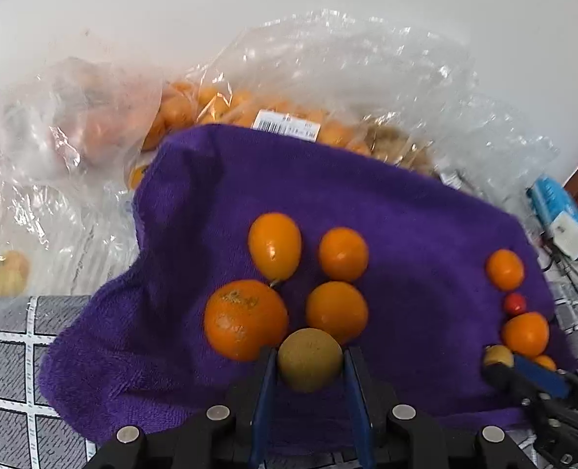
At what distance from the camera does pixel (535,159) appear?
About 11.8 inches.
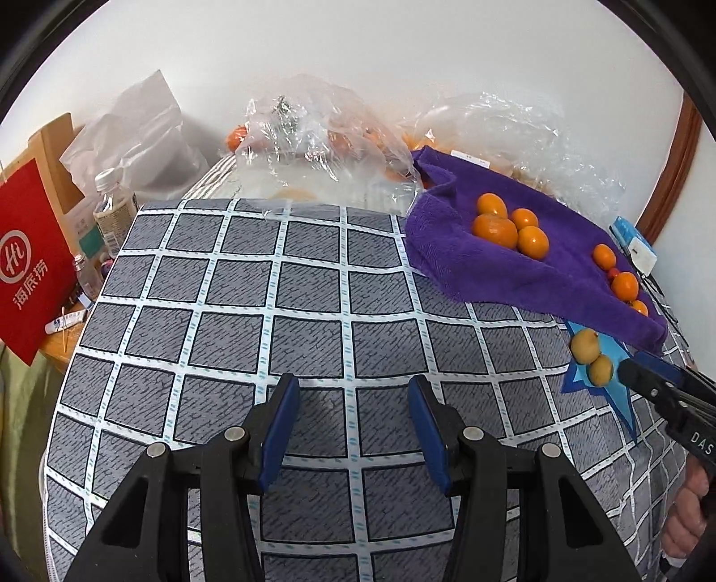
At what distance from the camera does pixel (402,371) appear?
About 5.3 inches.
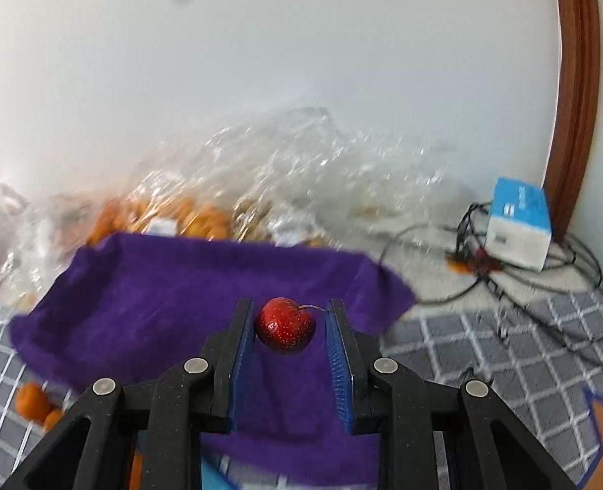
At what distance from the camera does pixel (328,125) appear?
About 15.3 inches.
